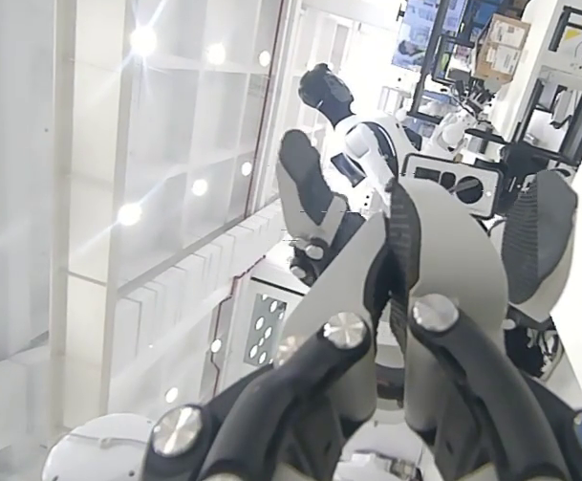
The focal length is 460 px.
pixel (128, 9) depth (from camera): 4.33 meters.
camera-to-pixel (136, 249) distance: 5.69 meters.
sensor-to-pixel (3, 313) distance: 5.21 meters.
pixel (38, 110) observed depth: 4.73 meters.
